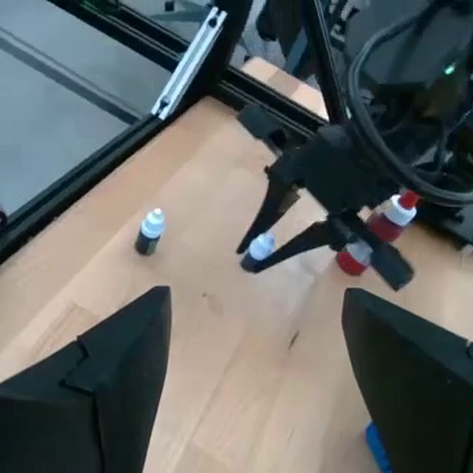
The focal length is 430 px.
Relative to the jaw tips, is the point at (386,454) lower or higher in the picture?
lower
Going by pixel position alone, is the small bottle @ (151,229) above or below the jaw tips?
above
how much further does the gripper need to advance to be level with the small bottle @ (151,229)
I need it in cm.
approximately 24.5 centimeters
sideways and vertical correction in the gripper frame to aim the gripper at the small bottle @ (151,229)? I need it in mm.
71 millimeters left, then 68 millimeters down
